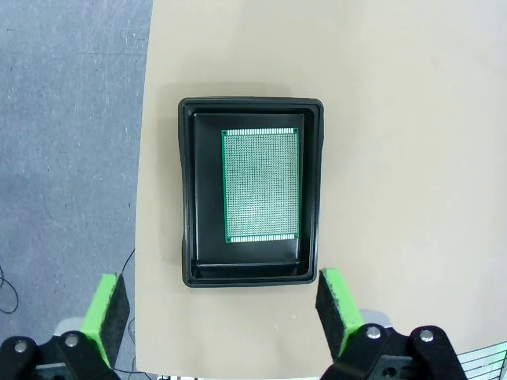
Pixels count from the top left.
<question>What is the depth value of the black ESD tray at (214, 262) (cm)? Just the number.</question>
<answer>38.1</answer>
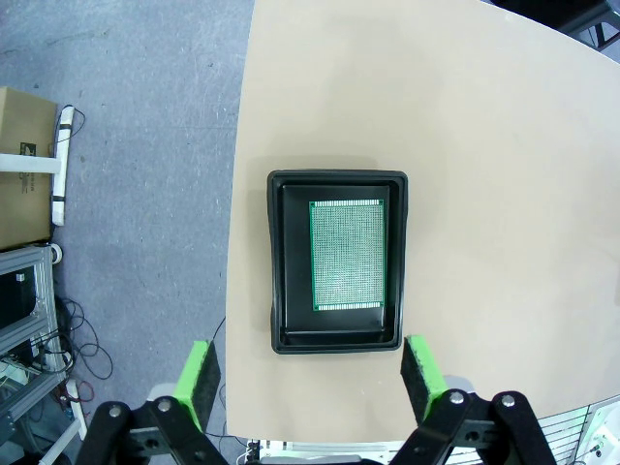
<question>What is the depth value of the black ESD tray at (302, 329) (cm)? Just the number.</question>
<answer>38.2</answer>
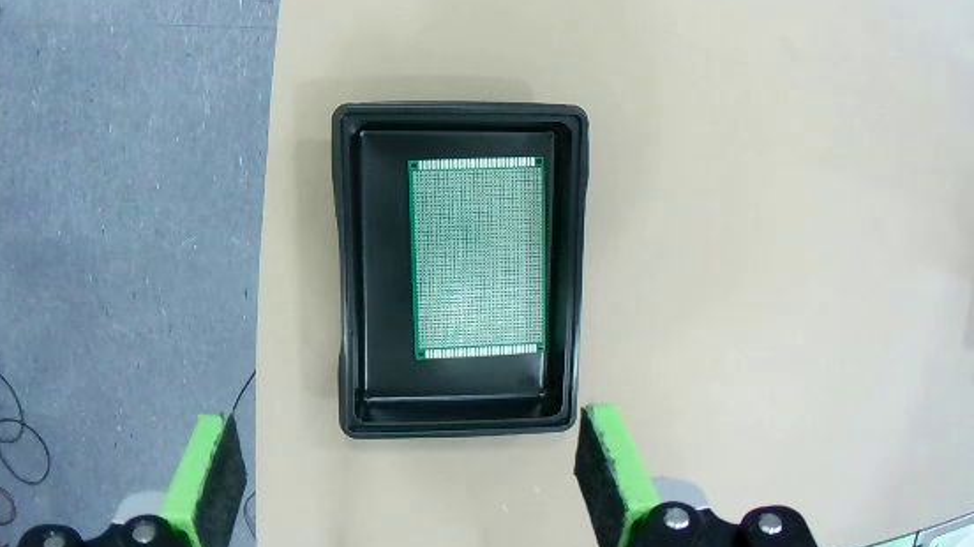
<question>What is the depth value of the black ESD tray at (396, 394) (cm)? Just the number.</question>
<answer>38.1</answer>
